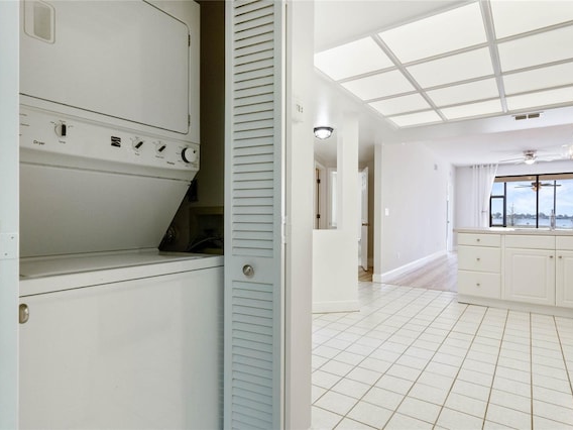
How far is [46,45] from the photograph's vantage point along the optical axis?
95 centimetres

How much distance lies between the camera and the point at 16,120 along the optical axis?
2.20ft

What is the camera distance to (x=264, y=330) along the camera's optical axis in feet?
3.94

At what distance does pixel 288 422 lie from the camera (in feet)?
3.87

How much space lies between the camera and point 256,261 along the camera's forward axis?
4.03 feet

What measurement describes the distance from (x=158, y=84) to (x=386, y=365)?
224 centimetres

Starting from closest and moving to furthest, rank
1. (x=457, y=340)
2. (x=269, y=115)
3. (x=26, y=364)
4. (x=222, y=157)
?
(x=26, y=364) → (x=269, y=115) → (x=222, y=157) → (x=457, y=340)

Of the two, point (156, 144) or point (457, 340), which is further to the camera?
point (457, 340)

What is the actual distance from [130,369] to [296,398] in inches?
24.8

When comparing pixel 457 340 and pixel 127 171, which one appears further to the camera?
pixel 457 340

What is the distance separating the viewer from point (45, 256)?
116 centimetres

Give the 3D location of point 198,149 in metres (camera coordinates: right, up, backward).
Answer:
(-0.36, 0.27, -1.42)

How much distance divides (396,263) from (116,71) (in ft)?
18.1

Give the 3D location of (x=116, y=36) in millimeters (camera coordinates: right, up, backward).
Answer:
(-551, 577, -1119)

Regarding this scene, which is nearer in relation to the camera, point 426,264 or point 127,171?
point 127,171

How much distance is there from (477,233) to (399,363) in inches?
91.2

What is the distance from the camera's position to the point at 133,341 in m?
1.02

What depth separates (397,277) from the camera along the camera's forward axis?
18.7 ft

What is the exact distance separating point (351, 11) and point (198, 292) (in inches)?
74.8

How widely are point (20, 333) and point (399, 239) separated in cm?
585

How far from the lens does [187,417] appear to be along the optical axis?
1190mm

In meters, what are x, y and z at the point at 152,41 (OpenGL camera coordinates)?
(-0.48, 0.62, -1.23)

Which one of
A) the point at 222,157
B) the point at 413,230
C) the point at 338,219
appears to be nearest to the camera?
the point at 222,157
